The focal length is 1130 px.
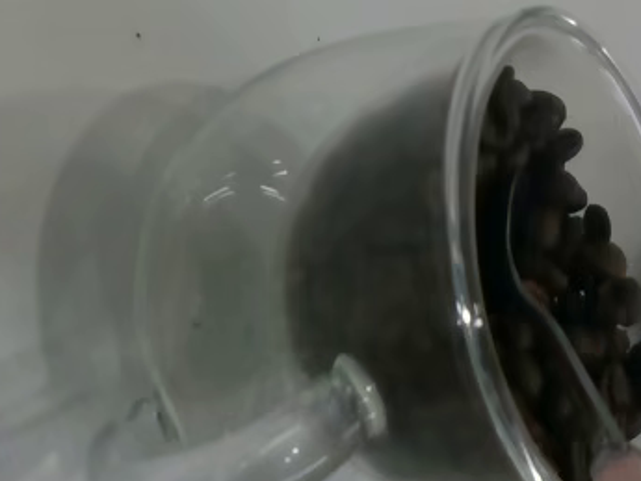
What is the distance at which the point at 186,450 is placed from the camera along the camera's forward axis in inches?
8.61

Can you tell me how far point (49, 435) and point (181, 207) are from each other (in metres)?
0.058

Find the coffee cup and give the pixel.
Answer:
[257, 268]

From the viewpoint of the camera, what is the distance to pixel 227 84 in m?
0.260

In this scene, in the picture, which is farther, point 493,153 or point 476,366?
point 493,153

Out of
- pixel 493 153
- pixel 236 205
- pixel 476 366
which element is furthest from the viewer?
pixel 236 205

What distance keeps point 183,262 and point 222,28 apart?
6.3 centimetres

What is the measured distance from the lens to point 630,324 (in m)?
0.213

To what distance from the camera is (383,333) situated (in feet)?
0.575

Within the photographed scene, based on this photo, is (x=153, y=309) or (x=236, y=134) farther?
(x=236, y=134)

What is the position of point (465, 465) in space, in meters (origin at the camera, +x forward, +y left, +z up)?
(0.175, -0.022, -0.035)

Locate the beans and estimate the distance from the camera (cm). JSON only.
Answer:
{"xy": [575, 307], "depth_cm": 20.2}

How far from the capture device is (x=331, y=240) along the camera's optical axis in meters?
0.189

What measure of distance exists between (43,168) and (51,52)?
0.024 meters

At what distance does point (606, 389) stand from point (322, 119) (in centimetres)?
10.4

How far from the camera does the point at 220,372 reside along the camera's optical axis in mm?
223

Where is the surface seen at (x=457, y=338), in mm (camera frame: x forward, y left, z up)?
(165, -20, -14)

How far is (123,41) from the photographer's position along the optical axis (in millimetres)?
237

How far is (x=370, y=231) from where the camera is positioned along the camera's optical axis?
181 millimetres
